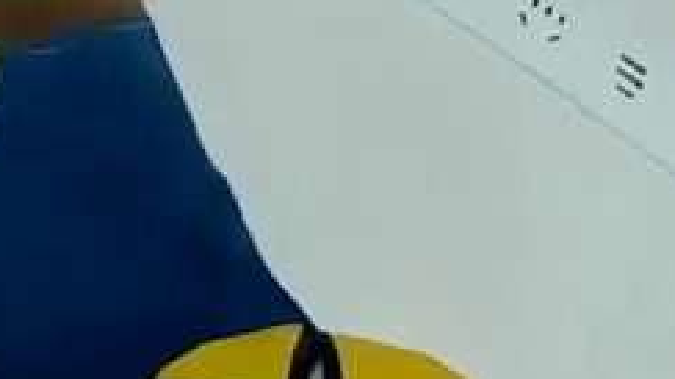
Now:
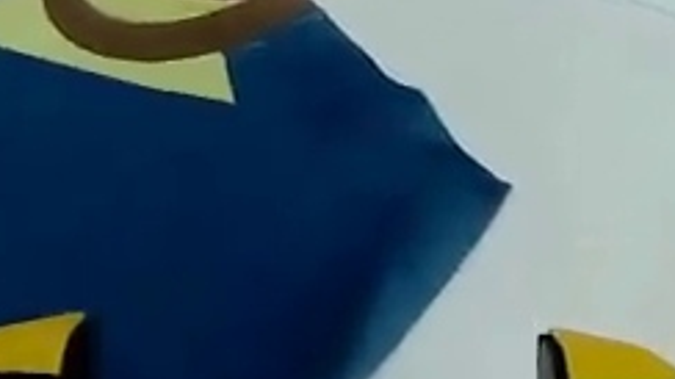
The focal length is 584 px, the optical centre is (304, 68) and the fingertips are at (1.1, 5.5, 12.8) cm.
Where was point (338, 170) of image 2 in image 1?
[86, 261]
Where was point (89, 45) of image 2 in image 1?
out of view
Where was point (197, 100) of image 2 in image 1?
out of view
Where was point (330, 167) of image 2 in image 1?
[76, 254]
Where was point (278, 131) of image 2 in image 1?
[32, 176]
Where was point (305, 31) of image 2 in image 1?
[116, 45]
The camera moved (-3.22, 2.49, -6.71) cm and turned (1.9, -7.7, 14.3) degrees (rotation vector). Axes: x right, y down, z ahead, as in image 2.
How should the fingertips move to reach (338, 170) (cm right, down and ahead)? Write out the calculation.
Same point in image 1: (86, 261)
Lens distortion: too large to triangulate
Depth ≈ 18.9 cm
Right of the camera = (x − centre x) × depth / focal length = (338 − 304) × 18.9 / 584 = 1.1 cm
Down from the camera = (y − centre y) × depth / focal length = (170 − 68) × 18.9 / 584 = 3.3 cm
Offset = (right, down, depth) − fingertips = (1.1, 3.3, 18.9) − (1.1, 5.5, 12.8) = (0.0, -2.2, 6.1) cm
Would the fingertips close on that exact spot? no
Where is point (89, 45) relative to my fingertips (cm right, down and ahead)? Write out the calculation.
Same point in image 1: out of view, so can't triangulate
Depth ≈ 23.8 cm
Right of the camera ≈ -9.2 cm
Down from the camera ≈ -1.0 cm
Offset = (right, down, depth) − fingertips = (-9.2, -1.0, 23.8) − (1.1, 5.5, 12.8) = (-10.3, -6.5, 11.0) cm
Would the fingertips close on that exact spot? no
